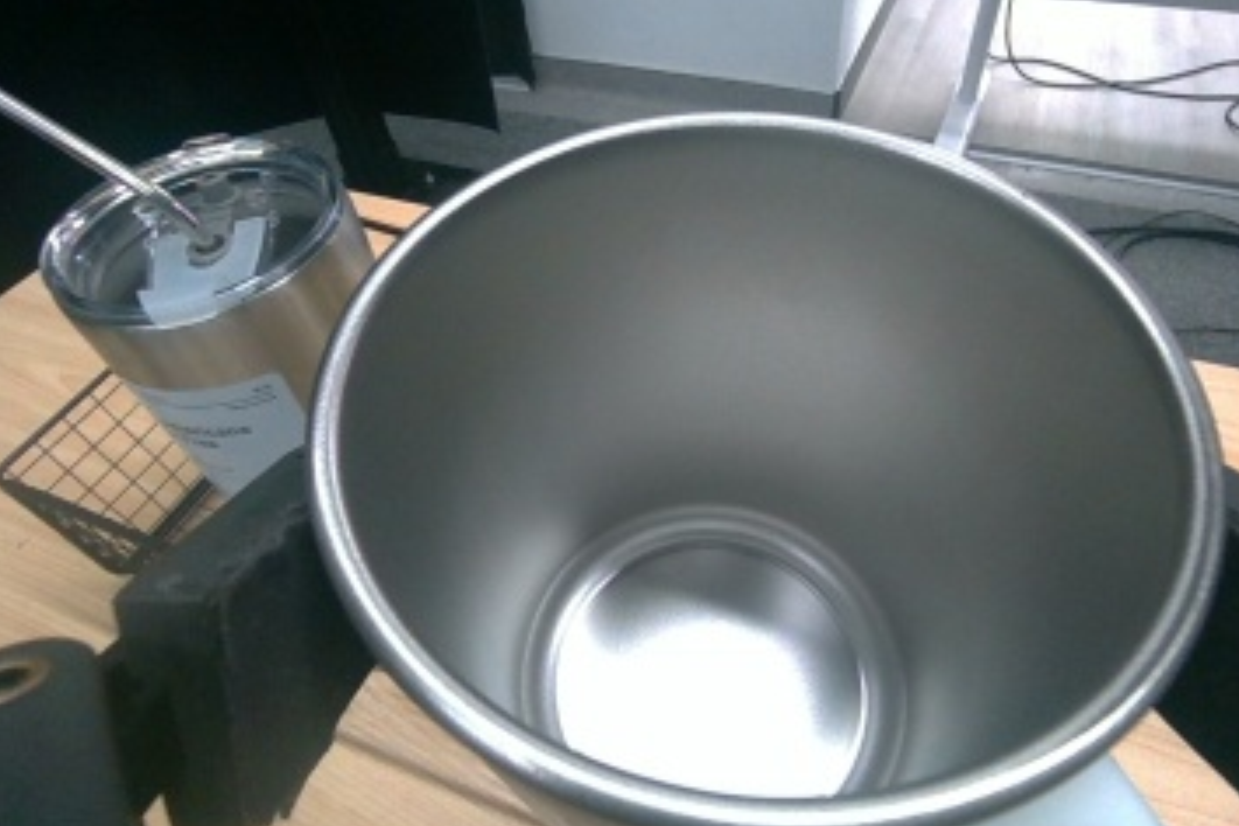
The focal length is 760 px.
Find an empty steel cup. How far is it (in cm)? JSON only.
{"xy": [768, 470], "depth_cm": 12.2}
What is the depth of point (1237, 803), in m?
0.255
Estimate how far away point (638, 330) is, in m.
0.106
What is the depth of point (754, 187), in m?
0.096
